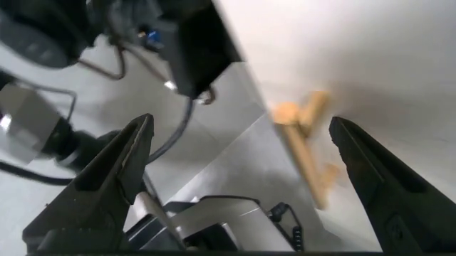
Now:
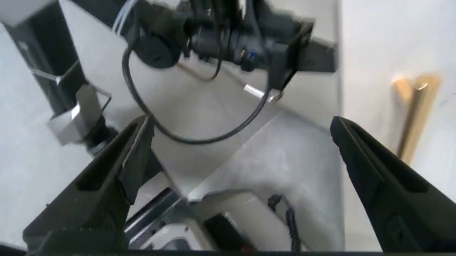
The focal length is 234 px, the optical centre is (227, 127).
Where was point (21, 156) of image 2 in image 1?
out of view
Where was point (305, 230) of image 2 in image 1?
out of view
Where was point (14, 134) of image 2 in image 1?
out of view
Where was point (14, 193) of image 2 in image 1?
out of view
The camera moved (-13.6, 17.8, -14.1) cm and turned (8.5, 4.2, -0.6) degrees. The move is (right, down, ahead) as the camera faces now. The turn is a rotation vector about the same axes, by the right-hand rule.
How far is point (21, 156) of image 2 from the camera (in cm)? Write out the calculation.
In image 1: out of view, so can't triangulate
Estimated depth ≈ 56.5 cm
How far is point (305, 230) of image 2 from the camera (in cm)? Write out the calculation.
In image 1: out of view, so can't triangulate
Estimated depth ≈ 77.0 cm
